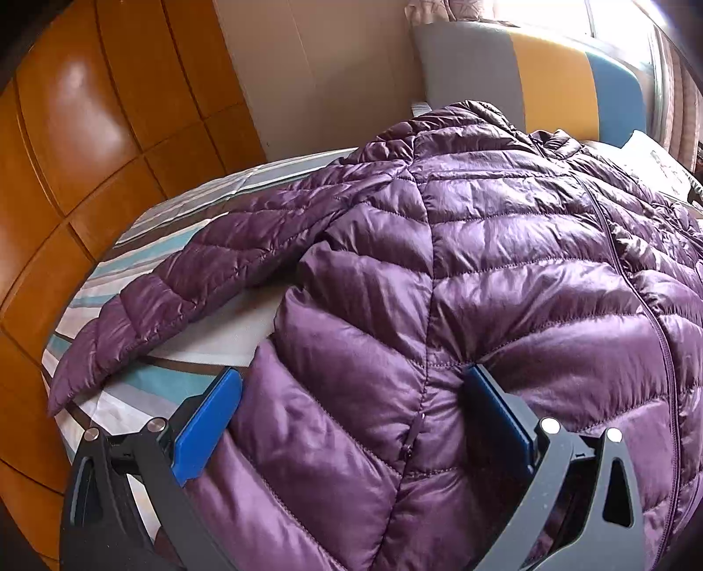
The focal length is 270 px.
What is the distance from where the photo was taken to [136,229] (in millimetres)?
510

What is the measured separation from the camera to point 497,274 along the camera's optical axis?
128 millimetres

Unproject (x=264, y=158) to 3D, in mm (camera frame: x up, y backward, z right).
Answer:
(833, -1448, -521)

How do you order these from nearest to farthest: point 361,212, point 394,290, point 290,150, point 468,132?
point 394,290
point 361,212
point 468,132
point 290,150

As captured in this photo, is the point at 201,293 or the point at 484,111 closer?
the point at 201,293

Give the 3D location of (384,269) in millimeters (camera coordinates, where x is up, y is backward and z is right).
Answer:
(14, -145, 18)

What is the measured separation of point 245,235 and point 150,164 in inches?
37.92

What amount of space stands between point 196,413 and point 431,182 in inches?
8.46

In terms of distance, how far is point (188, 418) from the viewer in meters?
0.071

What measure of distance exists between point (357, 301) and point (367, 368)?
3.7 centimetres

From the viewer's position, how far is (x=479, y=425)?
3.37 inches

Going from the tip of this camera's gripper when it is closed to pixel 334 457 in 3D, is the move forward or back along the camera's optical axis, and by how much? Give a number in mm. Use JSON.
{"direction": "back", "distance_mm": 43}

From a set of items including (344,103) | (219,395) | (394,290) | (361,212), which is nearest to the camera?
(219,395)

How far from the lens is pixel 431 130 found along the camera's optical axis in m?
0.259

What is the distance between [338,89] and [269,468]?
4.851 feet

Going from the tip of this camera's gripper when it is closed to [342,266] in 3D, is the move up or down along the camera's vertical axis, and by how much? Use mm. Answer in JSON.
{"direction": "up", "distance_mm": 51}

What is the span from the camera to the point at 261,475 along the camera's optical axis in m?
0.086

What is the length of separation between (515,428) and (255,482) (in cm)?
9.5

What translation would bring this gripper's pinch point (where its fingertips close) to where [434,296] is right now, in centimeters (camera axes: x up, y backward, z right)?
(3.4, 0.0, 4.2)

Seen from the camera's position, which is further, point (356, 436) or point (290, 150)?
point (290, 150)

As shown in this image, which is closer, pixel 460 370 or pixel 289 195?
pixel 460 370

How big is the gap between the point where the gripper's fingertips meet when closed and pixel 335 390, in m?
0.024

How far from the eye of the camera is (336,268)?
15.2 cm

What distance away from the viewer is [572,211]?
0.486 feet

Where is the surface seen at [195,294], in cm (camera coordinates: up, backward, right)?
(0.0, -18.5, -11.9)

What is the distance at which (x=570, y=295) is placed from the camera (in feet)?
0.339

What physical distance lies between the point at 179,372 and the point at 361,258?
0.155 meters
